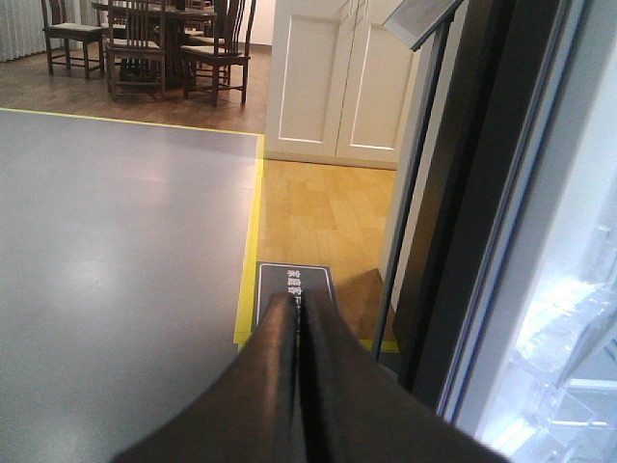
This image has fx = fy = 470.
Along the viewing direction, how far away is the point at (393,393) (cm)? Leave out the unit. 7.6
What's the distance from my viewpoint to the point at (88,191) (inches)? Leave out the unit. 96.8
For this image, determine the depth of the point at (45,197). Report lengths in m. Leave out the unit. 2.336
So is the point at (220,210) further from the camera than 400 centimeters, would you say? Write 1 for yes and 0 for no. 0
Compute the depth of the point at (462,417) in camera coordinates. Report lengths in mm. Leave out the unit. 543
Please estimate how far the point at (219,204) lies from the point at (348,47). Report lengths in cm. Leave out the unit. 134.3
